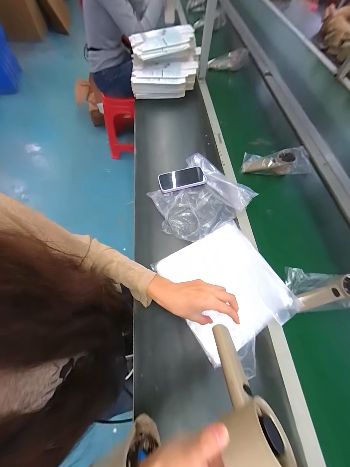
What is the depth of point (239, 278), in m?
0.406
